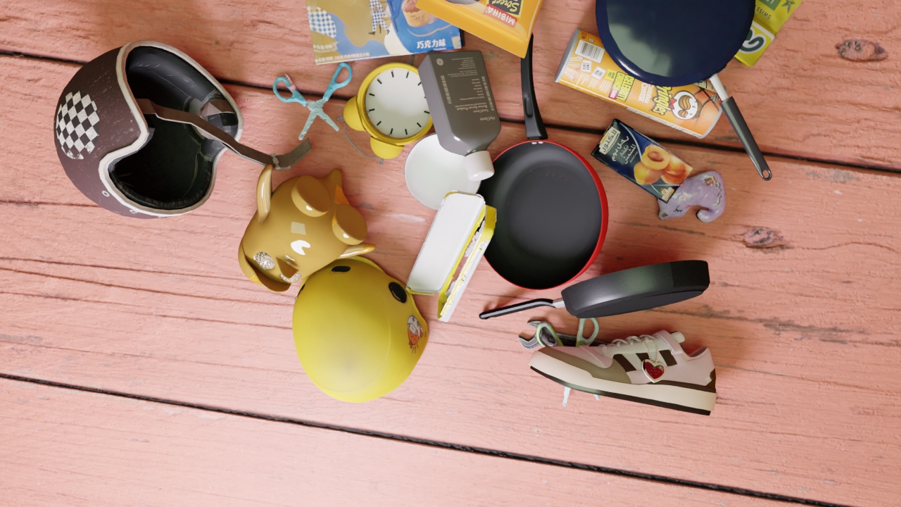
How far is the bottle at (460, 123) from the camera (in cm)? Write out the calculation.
Opposite edges: (446, 52), (480, 180)
True span across the view ≈ 18.1 cm
Span in pixels = √((480 − 446)² + (180 − 52)²) = 132 px
Focal length ≈ 650 px
Distance = focal length × true span / span in pixels = 650 × 18.1 / 132 = 89.1 cm
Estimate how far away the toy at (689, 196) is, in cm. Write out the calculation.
Opposite edges: (657, 201), (725, 200)
True span across the view ≈ 10.0 cm
Span in pixels = √((725 − 657)² + (201 − 200)²) = 68 px
Distance = focal length × true span / span in pixels = 650 × 10.0 / 68 = 95.6 cm
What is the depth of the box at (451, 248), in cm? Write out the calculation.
Opposite edges: (491, 206), (438, 319)
True span across the view ≈ 18.5 cm
Span in pixels = √((491 − 438)² + (319 − 206)²) = 125 px
Distance = focal length × true span / span in pixels = 650 × 18.5 / 125 = 96.2 cm
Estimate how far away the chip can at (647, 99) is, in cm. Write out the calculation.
Opposite edges: (564, 54), (721, 115)
True span across the view ≈ 22.9 cm
Span in pixels = √((721 − 564)² + (115 − 54)²) = 168 px
Distance = focal length × true span / span in pixels = 650 × 22.9 / 168 = 88.6 cm
